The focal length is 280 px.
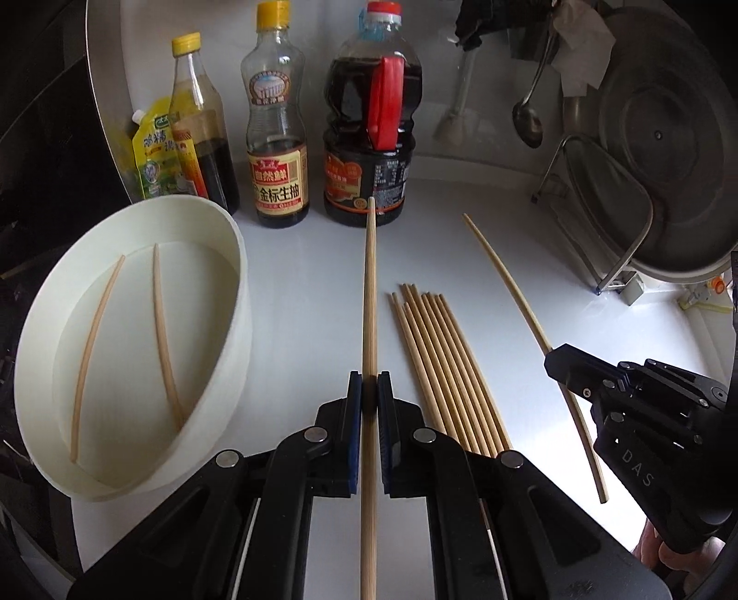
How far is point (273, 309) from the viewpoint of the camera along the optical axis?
0.26 meters

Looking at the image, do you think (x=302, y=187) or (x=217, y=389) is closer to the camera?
(x=217, y=389)

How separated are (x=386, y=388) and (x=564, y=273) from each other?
1.163ft

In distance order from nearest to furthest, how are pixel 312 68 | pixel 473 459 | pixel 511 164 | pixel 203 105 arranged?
1. pixel 473 459
2. pixel 203 105
3. pixel 312 68
4. pixel 511 164

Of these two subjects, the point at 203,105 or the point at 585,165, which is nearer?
the point at 203,105

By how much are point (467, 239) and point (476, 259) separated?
3.4 cm

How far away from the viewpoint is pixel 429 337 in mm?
250

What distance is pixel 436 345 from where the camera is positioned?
24.5 centimetres

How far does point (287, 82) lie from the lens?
0.18m

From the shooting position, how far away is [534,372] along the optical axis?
240mm

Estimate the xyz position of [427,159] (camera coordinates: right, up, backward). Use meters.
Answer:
(0.090, 0.230, -0.389)

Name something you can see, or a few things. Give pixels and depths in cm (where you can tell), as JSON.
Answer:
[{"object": "ladle", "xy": [528, 120], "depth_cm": 28.0}, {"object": "large dark jug", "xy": [369, 139], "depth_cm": 24.4}, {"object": "wooden chopstick", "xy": [370, 286], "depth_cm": 16.6}, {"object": "metal rack", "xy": [652, 209]}, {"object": "steel pot lid", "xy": [669, 162]}, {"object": "white round container", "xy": [222, 231], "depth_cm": 22.4}]

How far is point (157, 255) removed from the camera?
24.9 cm

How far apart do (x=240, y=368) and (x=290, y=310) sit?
0.308 ft

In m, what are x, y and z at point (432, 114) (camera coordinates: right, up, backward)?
(0.092, 0.282, -0.335)

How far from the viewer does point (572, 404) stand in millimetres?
129

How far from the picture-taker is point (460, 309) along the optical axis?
0.903ft

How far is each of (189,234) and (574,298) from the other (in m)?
0.47
